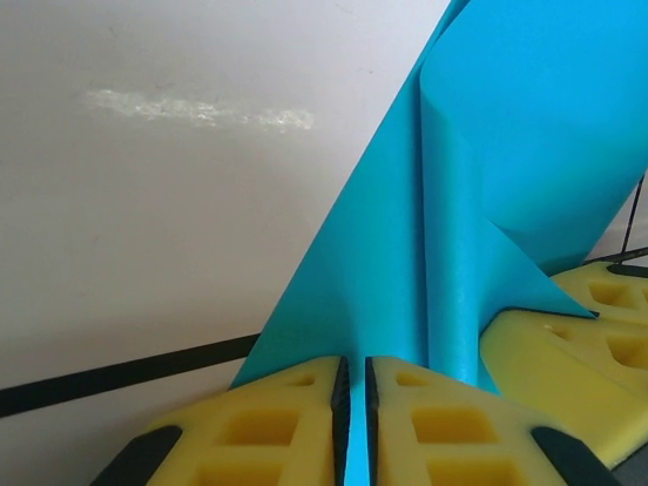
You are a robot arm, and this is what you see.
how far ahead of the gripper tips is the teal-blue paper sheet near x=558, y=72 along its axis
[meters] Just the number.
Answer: 0.046
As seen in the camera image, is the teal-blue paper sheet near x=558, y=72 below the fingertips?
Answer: no
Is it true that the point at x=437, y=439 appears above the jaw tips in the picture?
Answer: no
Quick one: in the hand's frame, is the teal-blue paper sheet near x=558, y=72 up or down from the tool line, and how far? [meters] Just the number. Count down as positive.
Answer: -0.052
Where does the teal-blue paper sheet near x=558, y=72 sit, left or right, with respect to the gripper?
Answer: right
